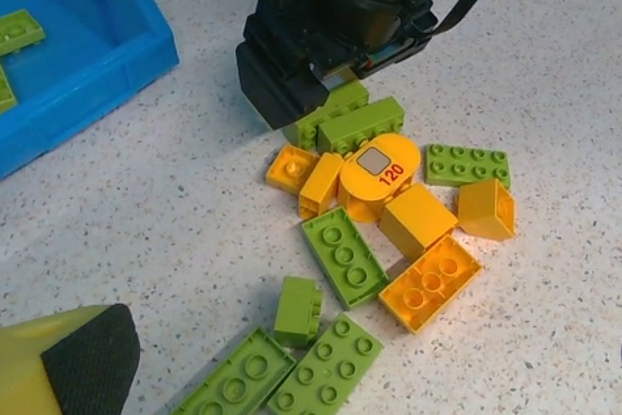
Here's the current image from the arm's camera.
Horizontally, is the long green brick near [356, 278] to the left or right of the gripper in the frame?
Left
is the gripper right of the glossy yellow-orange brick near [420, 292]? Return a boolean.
False
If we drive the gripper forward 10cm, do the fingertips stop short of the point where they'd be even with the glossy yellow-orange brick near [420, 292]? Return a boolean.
True
